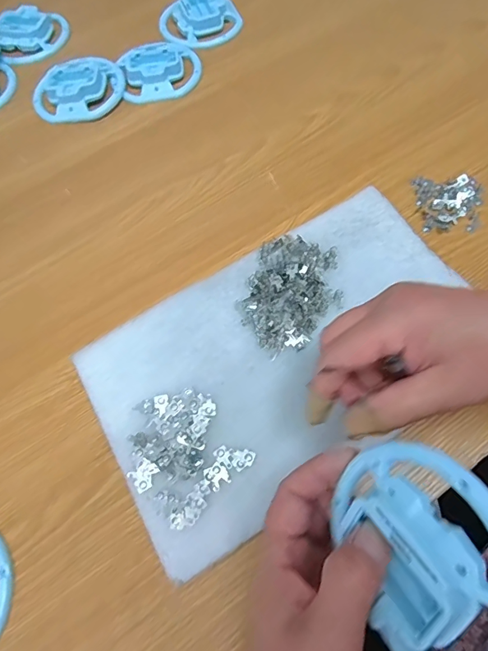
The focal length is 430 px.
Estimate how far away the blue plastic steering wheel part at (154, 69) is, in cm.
48.5
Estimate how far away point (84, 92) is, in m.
0.461
